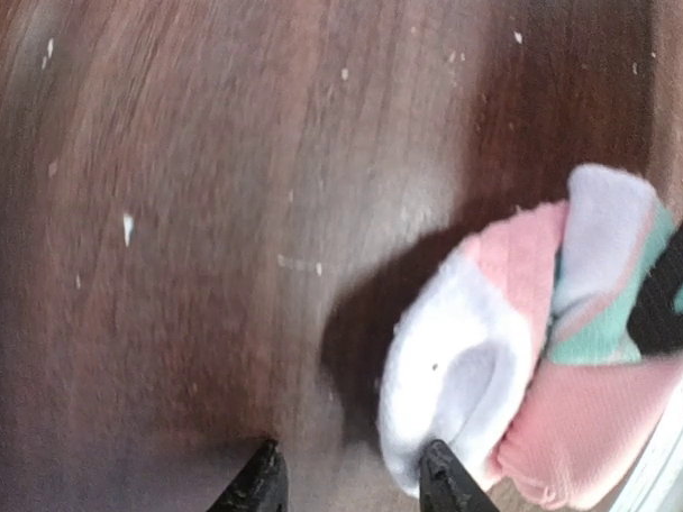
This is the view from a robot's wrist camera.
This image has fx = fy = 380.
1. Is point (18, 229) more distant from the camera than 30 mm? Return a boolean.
true
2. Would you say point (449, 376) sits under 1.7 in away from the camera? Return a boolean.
false
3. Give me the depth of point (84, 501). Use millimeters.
80 mm
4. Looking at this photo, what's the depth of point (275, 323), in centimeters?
8.7 cm
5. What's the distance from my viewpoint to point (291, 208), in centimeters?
8.4 cm
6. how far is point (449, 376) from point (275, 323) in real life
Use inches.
1.7 in
